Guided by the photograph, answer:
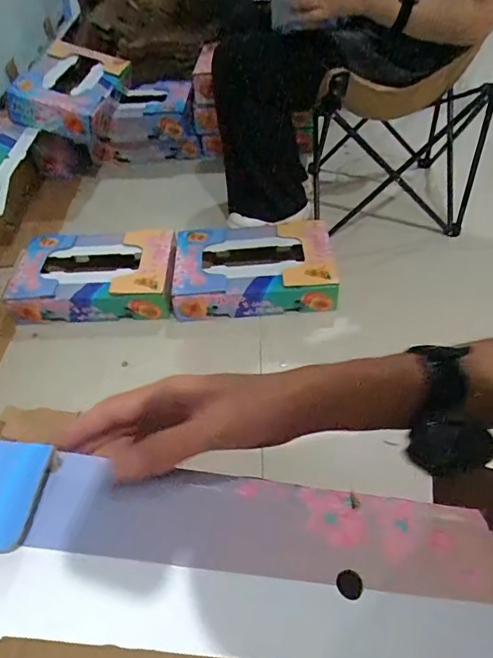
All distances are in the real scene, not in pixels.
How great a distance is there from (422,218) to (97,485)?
1.26m

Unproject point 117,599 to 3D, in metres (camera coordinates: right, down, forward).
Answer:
(-0.064, 0.134, 0.232)

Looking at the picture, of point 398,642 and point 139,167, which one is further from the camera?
point 139,167

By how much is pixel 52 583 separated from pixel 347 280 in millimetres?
1117

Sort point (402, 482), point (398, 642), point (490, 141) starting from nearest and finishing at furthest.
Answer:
point (398, 642) < point (402, 482) < point (490, 141)

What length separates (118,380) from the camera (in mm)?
1082

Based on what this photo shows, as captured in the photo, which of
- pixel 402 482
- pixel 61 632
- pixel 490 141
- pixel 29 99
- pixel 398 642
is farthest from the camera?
pixel 29 99

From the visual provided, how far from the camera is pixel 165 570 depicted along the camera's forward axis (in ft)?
0.80

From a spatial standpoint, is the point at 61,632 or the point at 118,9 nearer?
the point at 61,632

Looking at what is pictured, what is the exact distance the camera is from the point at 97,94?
1423 mm

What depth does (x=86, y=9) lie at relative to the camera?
78.38 inches

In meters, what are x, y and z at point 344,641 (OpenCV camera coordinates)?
(0.049, 0.158, 0.236)

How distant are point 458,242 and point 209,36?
1.07 m

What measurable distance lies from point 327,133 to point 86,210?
2.545 feet

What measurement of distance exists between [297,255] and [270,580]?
1009mm

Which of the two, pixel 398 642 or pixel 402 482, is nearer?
pixel 398 642

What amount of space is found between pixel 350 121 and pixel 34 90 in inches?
37.63

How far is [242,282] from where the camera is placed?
3.671ft

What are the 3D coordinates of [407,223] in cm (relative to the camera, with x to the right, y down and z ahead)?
(45.7, -30.2, 133.4)

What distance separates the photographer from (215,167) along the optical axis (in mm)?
1679

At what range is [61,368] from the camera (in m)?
1.06

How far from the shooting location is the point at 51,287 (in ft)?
3.86

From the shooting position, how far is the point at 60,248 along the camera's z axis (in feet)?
4.12
